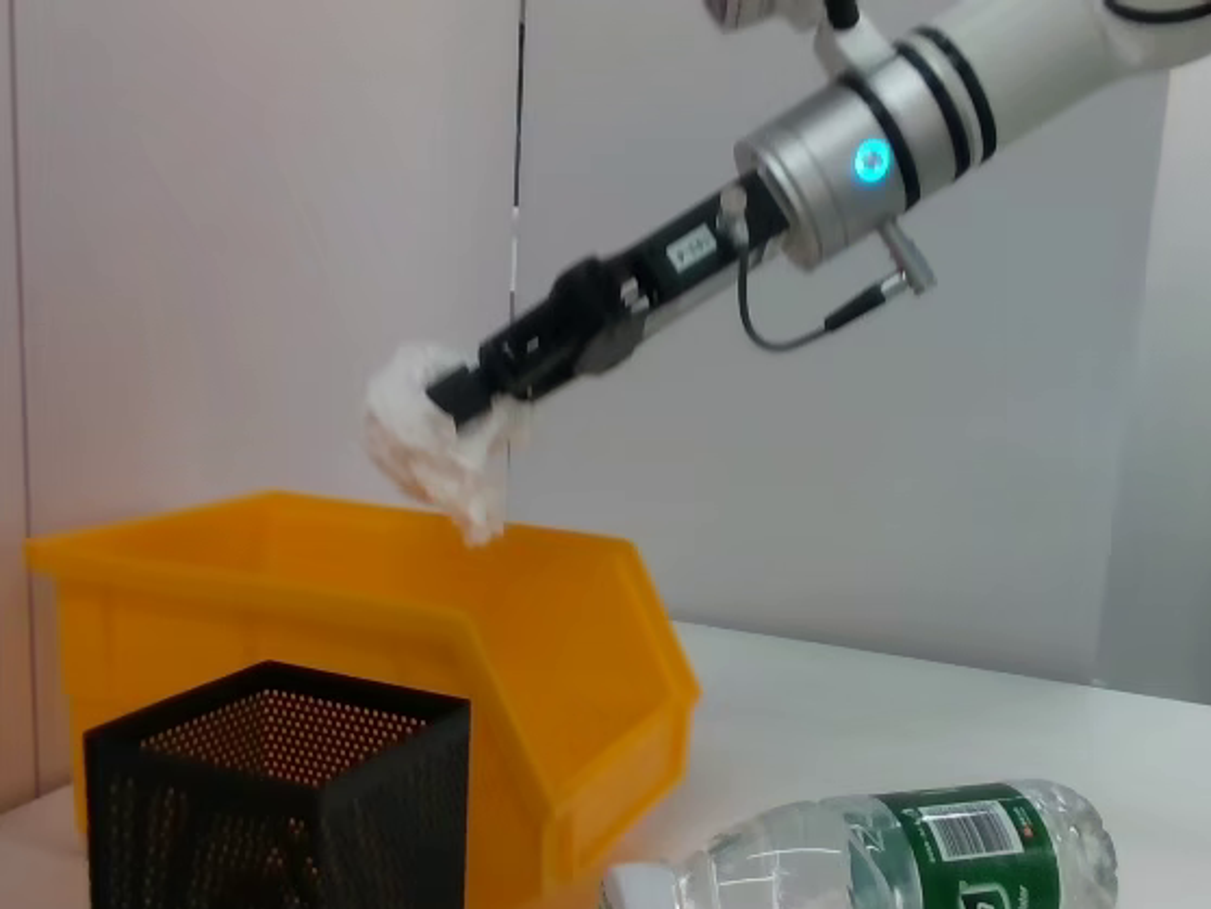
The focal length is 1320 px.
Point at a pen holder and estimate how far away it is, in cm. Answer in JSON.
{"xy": [276, 812], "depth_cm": 31.6}
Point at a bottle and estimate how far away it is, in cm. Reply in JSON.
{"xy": [827, 894], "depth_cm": 42.4}
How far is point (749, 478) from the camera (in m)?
0.871
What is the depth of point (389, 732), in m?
0.385
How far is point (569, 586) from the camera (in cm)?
55.0
